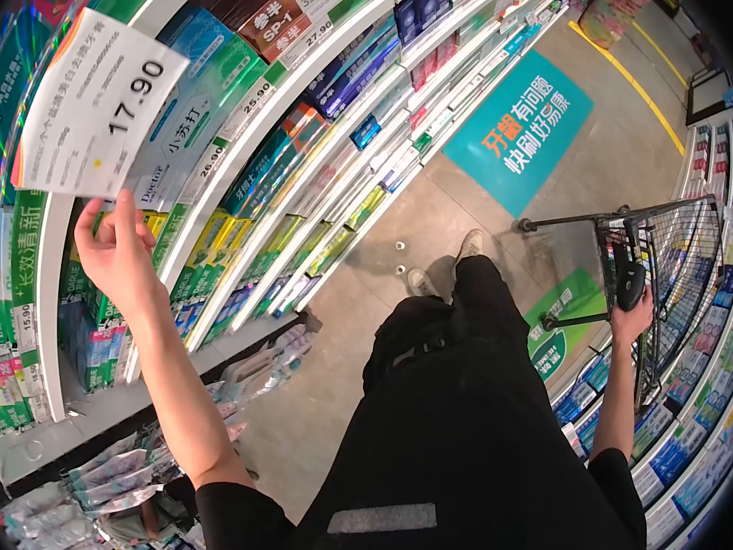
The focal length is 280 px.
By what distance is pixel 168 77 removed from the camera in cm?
13.7

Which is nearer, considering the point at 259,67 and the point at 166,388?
the point at 166,388

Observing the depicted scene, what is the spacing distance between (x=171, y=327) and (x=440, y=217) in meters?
1.277

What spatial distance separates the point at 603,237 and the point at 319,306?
1370mm

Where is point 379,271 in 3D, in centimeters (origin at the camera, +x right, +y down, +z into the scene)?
(6.4, -1.7, 139.0)

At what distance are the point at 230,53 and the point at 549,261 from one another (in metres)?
1.490

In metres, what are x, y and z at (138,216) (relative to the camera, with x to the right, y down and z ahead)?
(-0.212, -0.056, 0.195)

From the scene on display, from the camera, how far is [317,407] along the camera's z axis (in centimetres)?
161.3

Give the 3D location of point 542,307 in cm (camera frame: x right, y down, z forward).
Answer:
(92.7, 16.9, 126.6)

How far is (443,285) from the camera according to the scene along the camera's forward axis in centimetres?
136.7

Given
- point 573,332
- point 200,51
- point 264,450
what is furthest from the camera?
point 264,450

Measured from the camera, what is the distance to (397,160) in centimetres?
100.7

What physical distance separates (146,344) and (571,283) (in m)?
1.659

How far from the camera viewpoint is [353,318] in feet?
4.870

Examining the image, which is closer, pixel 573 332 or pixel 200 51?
pixel 200 51

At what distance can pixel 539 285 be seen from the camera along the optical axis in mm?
1235

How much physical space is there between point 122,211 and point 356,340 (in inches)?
55.82

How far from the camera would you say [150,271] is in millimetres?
176

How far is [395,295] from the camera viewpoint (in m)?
1.417

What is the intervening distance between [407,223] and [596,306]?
1206mm

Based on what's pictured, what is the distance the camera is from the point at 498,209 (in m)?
1.272

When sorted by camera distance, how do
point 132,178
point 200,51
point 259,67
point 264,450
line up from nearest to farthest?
1. point 200,51
2. point 132,178
3. point 259,67
4. point 264,450
